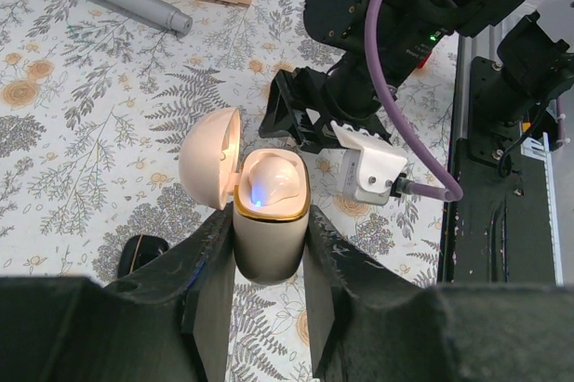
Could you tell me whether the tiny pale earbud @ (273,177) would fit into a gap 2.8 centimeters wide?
Yes
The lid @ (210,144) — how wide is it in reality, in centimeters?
1.8
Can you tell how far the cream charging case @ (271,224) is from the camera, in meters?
0.109
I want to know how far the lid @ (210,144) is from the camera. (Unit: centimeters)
11.4
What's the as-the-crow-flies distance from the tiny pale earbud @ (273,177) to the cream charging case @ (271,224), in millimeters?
13
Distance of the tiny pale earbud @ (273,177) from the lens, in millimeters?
114
